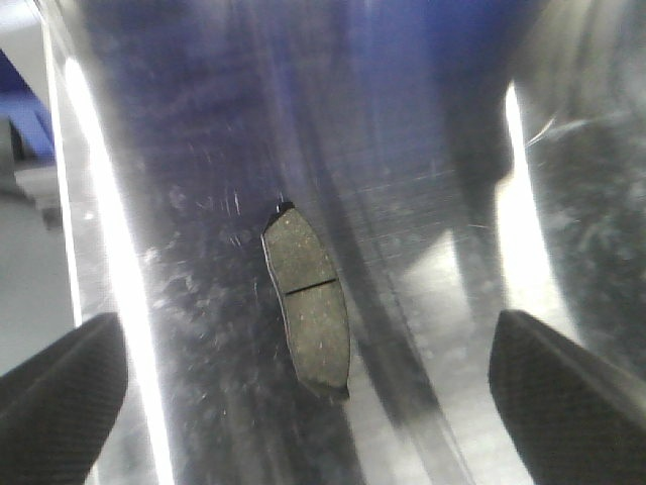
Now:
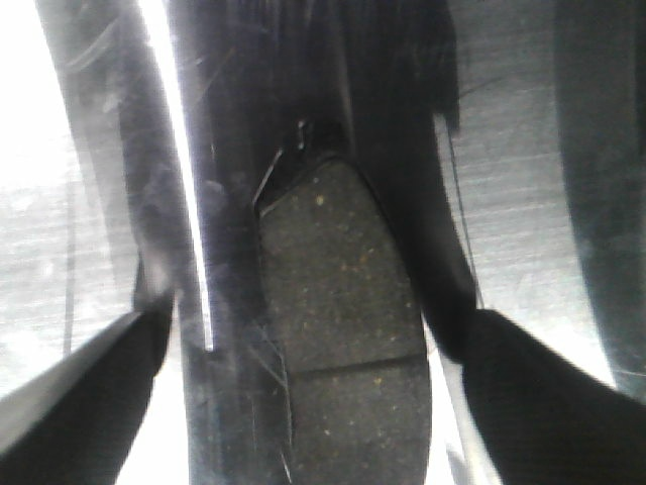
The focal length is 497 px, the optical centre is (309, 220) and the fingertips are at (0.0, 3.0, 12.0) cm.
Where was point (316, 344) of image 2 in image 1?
[292, 278]
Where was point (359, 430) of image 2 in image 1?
[315, 315]
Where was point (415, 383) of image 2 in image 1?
[335, 290]
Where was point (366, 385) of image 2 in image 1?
[315, 294]
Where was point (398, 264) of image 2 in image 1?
[320, 240]
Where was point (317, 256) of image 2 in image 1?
[288, 242]
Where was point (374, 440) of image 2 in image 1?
[323, 318]
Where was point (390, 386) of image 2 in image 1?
[325, 293]
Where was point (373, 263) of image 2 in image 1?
[310, 243]
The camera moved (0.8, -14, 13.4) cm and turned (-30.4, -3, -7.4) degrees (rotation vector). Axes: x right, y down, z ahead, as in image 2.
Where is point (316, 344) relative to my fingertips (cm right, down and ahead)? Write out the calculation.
Match in image 1: (292, 278)
Lens distortion: small
Without the rotation = (292, 278) rotated by (30.4, 3, 7.4) degrees = (329, 1)
Parallax in y = 1 − 344 = -343 px
Pixels from centre = 1 − 220 = -219 px
Depth = (focal length × move down − pixels from centre × move ahead) / parallax = (497 × (-14) − (-219) × 13.4) / (-343) = (-6958 − (-2934.6)) / (-343) = -4023.4 / (-343) = 11.7 cm
Right of the camera = (x − centre x) × depth / focal length = (316 − 309) × 11.7 / 497 = 0.2 cm
Down from the camera = (y − centre y) × depth / focal length = (344 − 220) × 11.7 / 497 = 2.9 cm
From the fingertips = (right, down, depth) − fingertips = (0.2, 2.9, 11.7) − (0.0, 3.0, 12.0) = (0.2, -0.1, -0.3) cm
If I closed now, would that point be between the fingertips? yes
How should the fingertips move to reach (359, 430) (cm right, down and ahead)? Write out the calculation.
Match in image 1: (315, 315)
Lens distortion: small
Without the rotation = (315, 315) rotated by (30.4, 3, 7.4) degrees = (348, 46)
Parallax in y = 46 − 430 = -384 px
Pixels from centre = 46 − 220 = -174 px
Depth = (focal length × move down − pixels from centre × move ahead) / parallax = (497 × (-14) − (-174) × 13.4) / (-384) = (-6958 − (-2331.6)) / (-384) = -4626.4 / (-384) = 12.0 cm
Right of the camera = (x − centre x) × depth / focal length = (359 − 309) × 12.0 / 497 = 1.2 cm
Down from the camera = (y − centre y) × depth / focal length = (430 − 220) × 12.0 / 497 = 5.1 cm
From the fingertips = (right, down, depth) − fingertips = (1.2, 5.1, 12.0) − (0.0, 3.0, 12.0) = (1.2, 2.1, 0.0) cm
If I closed now, would that point be between the fingertips? no
